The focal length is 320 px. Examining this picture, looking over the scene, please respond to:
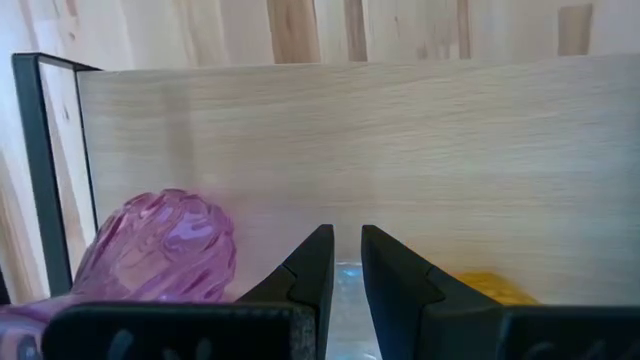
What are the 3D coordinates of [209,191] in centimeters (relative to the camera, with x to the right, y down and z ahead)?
(-6.3, 0.5, 18.0)

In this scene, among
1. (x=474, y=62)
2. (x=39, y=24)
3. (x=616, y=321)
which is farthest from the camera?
(x=39, y=24)

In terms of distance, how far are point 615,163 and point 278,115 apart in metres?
0.190

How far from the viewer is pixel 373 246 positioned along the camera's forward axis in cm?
8.8

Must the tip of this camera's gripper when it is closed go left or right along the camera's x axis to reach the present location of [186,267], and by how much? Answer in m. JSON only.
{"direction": "left", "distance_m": 0.062}

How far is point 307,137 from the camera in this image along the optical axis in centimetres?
17.7

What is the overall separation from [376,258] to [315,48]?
0.880 ft

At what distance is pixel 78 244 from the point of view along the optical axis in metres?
0.160

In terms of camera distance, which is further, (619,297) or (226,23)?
(226,23)

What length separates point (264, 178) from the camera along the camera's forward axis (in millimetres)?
180

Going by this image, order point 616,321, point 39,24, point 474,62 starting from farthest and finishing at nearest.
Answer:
point 39,24
point 474,62
point 616,321

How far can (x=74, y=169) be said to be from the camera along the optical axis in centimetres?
16.3

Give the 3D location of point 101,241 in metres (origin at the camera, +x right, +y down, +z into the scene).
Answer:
(-0.087, 0.023, 0.127)

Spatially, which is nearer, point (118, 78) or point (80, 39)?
point (118, 78)

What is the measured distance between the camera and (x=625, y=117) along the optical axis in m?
0.175

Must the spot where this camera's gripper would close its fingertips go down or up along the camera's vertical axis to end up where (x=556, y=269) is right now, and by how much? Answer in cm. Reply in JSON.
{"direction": "down", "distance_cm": 3.2}

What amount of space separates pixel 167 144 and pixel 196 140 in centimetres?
1.6

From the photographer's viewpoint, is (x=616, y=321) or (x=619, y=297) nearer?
(x=616, y=321)

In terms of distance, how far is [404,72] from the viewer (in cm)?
17.2

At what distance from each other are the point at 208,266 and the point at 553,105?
0.194 m

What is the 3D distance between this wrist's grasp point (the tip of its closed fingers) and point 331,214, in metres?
0.074

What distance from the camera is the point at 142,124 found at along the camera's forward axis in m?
0.175

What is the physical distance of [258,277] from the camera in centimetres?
18.8

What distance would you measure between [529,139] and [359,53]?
18.3 cm

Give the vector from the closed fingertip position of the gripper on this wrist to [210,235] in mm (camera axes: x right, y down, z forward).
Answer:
(-58, 4, 29)

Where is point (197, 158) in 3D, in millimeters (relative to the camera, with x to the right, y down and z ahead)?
(-68, -13, 178)

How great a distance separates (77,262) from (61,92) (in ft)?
0.273
